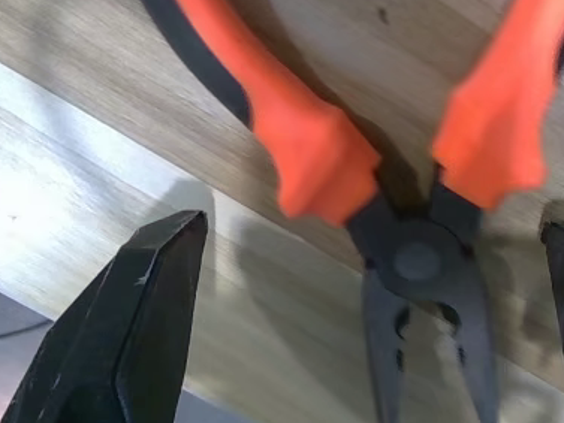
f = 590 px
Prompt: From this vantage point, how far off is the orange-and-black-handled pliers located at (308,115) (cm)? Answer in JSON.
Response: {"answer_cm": 10.4}

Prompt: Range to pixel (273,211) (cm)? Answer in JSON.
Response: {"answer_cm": 13.4}

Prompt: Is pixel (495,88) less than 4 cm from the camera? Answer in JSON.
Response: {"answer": false}

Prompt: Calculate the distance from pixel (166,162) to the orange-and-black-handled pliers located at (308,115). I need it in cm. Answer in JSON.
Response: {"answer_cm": 4.4}

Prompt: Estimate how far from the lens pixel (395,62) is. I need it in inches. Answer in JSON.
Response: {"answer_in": 4.5}

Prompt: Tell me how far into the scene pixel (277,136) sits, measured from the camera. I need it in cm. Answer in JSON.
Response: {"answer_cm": 10.6}

